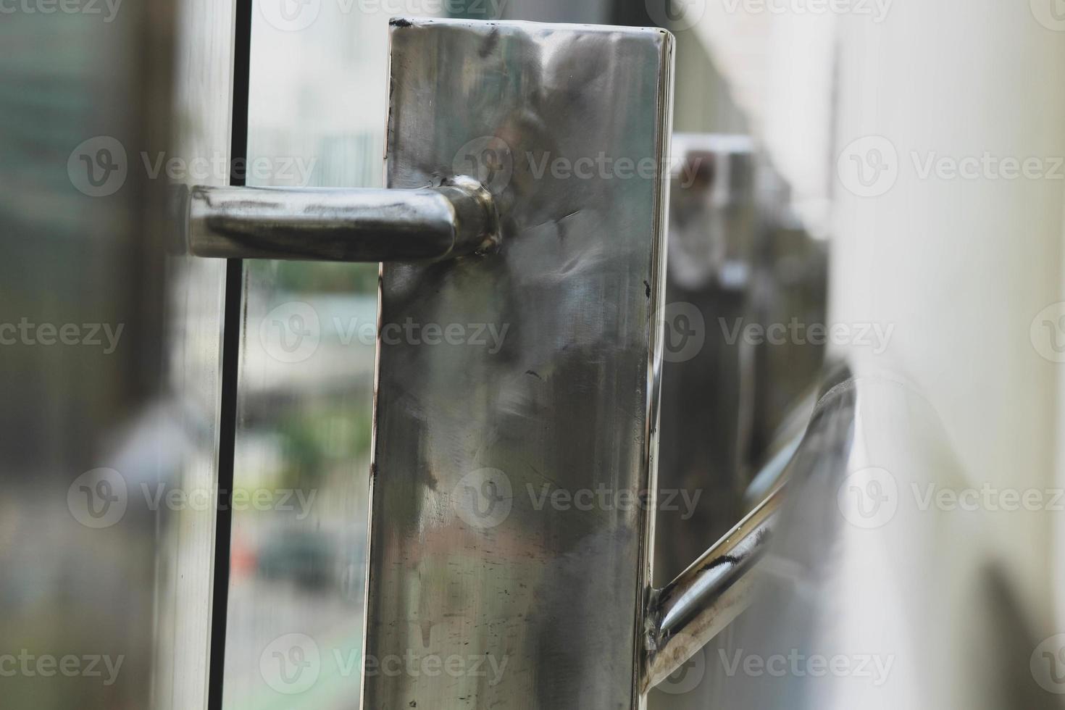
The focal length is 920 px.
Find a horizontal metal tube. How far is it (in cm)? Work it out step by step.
Pixel: (343, 224)
Edges: (190, 224), (496, 222)
Size in the image = √((496 - 190)² + (224 - 222)²) = 306 px
Actual size ≈ 10.5 cm
Depth = focal length × actual size / size in the image = 920 × 10.5 / 306 = 31.6 cm
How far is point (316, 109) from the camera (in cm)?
42.5
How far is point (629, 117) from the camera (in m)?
0.35
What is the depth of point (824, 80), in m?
0.43
